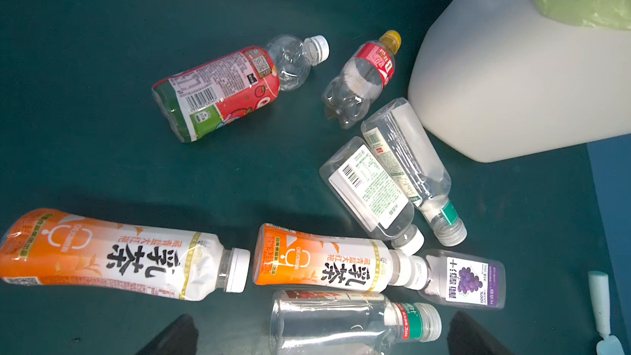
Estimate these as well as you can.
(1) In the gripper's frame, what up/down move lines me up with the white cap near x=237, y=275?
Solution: 10.2 centimeters down
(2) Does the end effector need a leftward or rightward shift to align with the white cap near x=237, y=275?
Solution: left
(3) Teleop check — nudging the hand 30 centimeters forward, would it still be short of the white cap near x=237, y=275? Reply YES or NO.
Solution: NO
